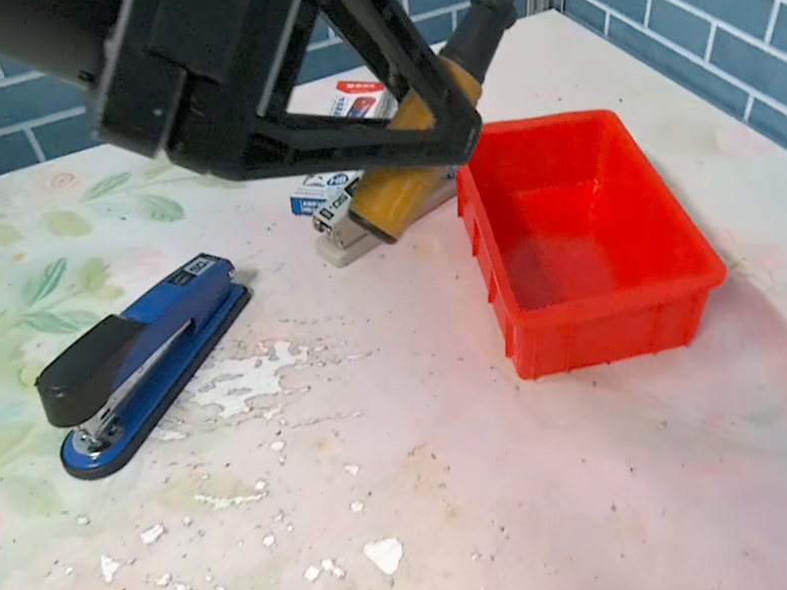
Lengthwise, the blue stapler comes in at around 14.3 centimetres.
The blue stapler is roughly 6.1 centimetres across.
